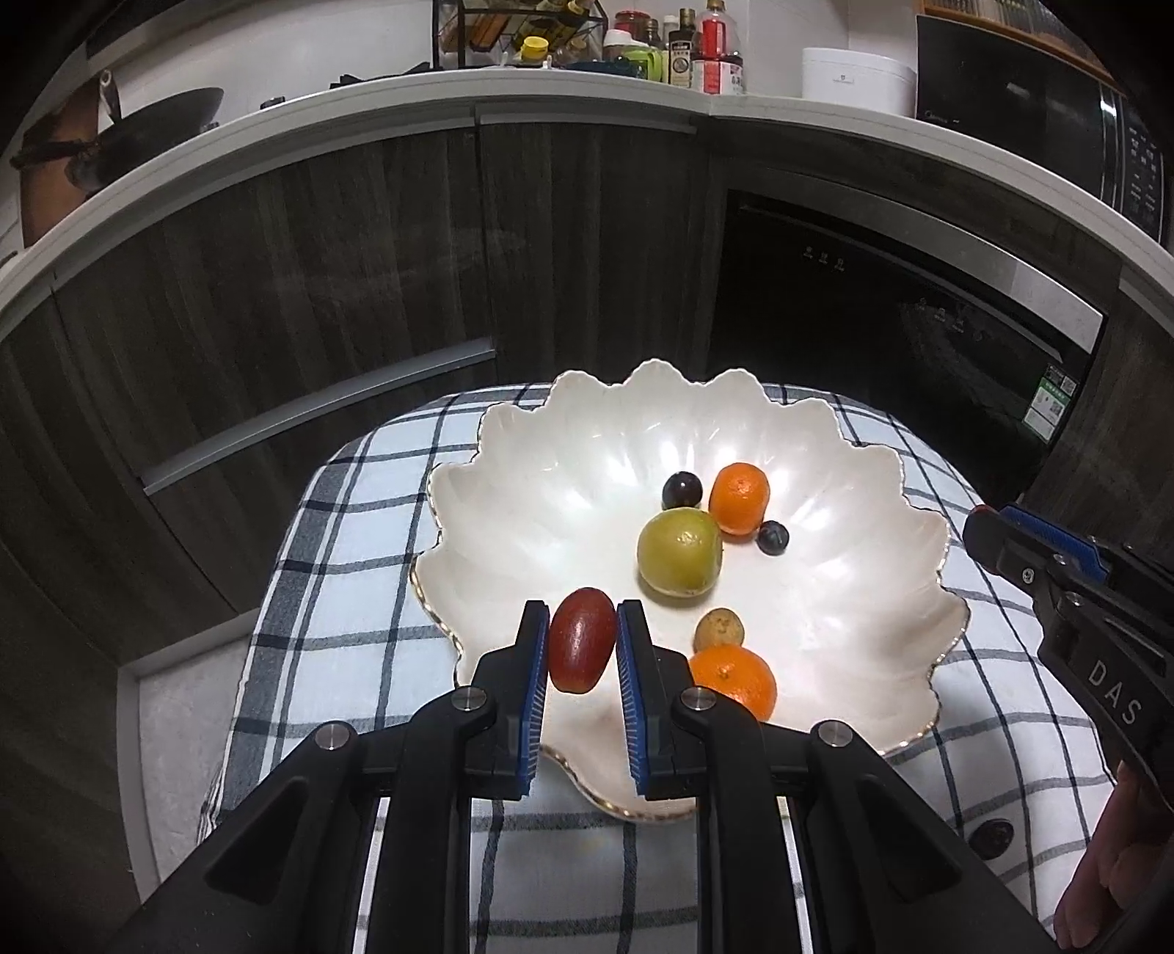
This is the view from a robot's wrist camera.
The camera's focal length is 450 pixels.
Is more or less of the white scalloped bowl located at column 850, row 617 found on the photo's right half than on its left half?
More
In a 1x2 grid whose cells are indexed by decreasing x, which cell contains the white scalloped bowl located at column 850, row 617, column 1 or column 0?
Column 0
